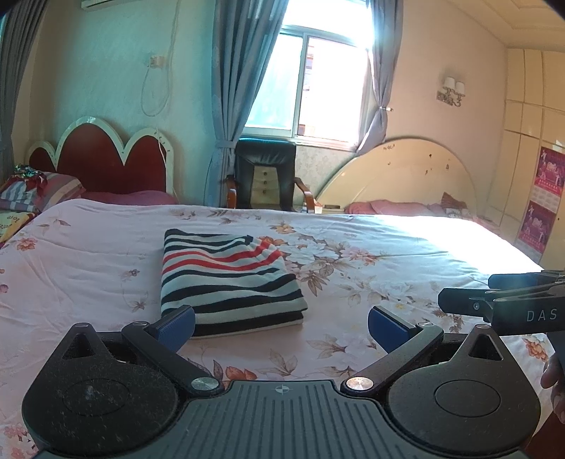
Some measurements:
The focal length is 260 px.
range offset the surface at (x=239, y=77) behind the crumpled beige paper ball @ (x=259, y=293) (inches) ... Not in the image
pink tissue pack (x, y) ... No pink tissue pack in view
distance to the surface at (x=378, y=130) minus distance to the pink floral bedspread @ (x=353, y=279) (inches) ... 53
